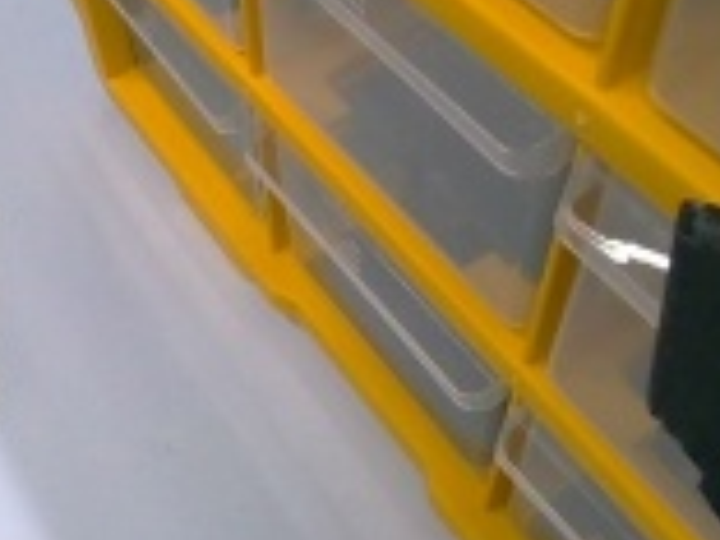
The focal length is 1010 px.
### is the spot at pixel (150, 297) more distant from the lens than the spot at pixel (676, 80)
yes

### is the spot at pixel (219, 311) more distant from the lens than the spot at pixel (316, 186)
yes

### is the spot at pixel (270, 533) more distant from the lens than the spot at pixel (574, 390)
yes

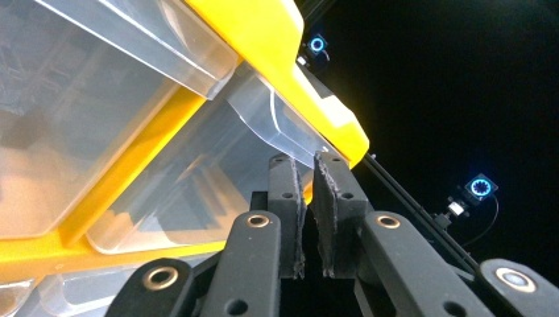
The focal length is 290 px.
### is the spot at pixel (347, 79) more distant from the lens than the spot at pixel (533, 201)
yes

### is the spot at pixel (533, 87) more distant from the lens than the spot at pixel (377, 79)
no

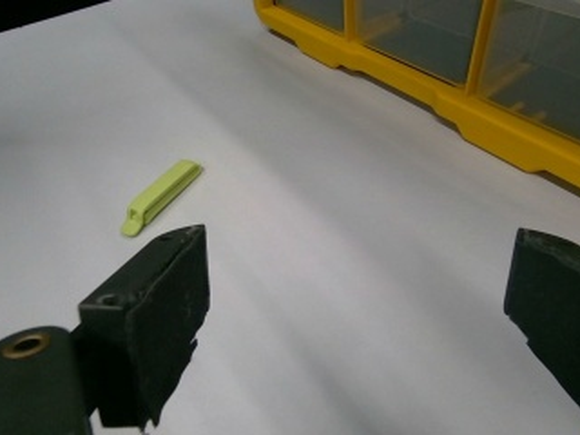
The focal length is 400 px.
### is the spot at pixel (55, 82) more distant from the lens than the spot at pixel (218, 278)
yes

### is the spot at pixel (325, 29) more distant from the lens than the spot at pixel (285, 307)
yes

